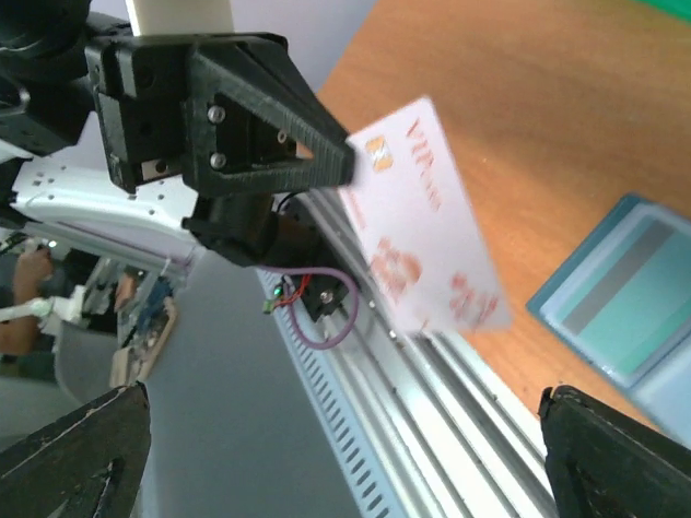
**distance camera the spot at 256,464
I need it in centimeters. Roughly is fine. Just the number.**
48

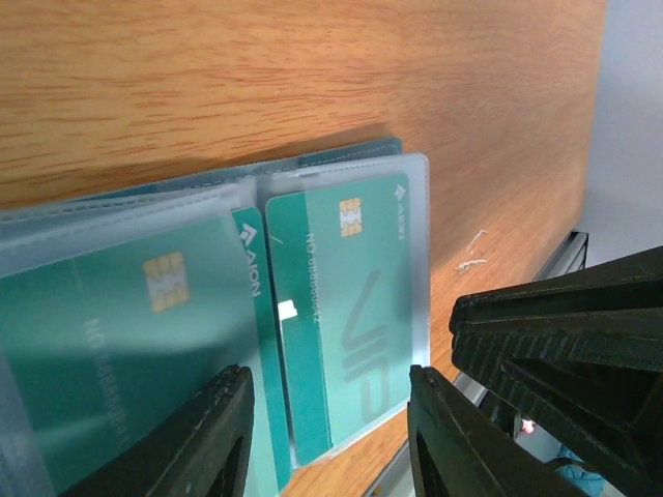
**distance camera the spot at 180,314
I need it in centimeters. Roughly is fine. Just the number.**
8

